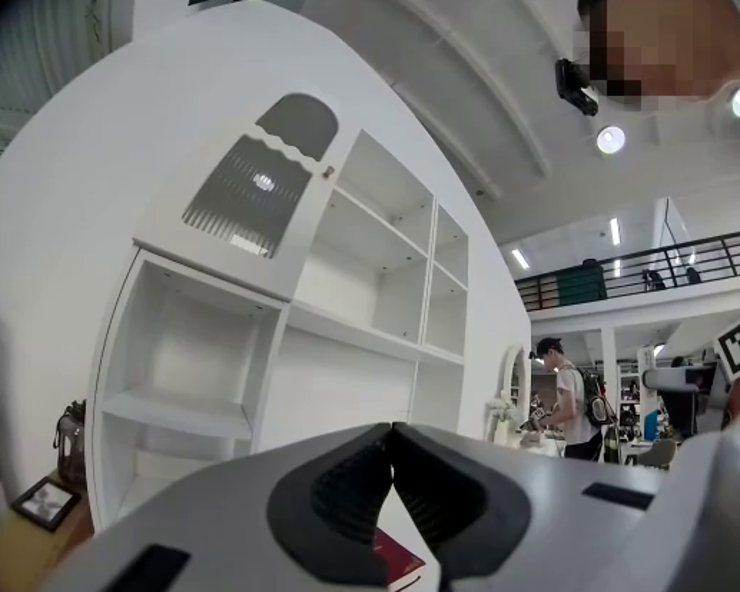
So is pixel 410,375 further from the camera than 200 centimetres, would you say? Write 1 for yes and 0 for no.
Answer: 0
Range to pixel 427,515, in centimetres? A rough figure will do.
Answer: 6
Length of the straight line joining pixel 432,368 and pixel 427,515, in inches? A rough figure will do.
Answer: 34
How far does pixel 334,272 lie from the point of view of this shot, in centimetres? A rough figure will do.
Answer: 77
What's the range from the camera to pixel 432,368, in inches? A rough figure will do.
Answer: 34
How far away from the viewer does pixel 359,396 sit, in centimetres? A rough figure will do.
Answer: 75
